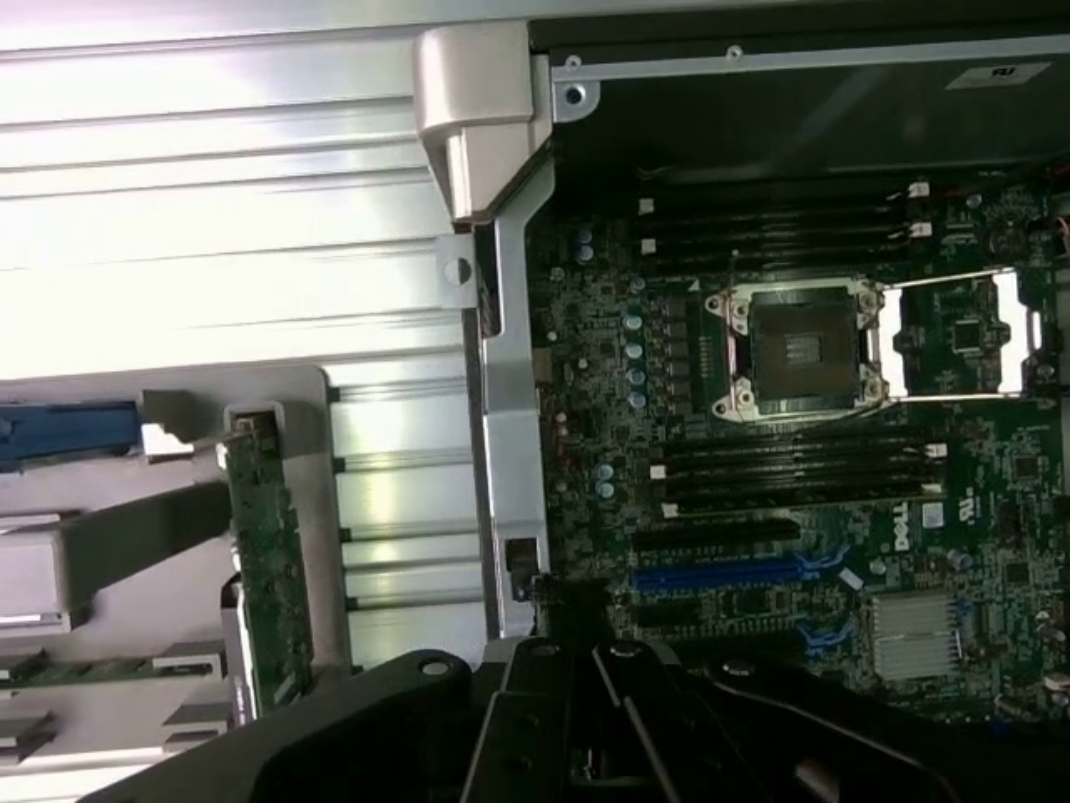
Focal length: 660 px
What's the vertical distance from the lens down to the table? approximately 36.8 cm
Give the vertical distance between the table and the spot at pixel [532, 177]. approximately 15.2 cm
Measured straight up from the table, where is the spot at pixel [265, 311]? approximately 0.0 cm
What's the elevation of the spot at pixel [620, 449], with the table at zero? approximately 1.6 cm
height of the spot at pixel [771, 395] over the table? approximately 1.7 cm
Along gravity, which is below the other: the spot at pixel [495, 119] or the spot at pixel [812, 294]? the spot at pixel [812, 294]
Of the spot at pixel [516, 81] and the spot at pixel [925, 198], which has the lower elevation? the spot at pixel [925, 198]
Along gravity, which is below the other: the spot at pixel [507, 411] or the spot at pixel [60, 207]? the spot at pixel [60, 207]
